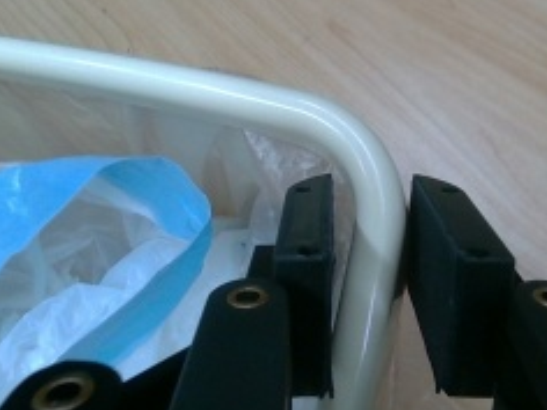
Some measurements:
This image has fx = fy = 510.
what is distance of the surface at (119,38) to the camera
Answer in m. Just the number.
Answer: 0.349
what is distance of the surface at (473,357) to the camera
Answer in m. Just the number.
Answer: 0.074
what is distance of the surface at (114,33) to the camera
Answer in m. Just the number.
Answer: 0.352
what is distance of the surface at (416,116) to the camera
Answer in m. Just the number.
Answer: 0.266
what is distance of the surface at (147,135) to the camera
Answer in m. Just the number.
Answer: 0.129
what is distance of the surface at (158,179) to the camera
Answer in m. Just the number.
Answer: 0.100
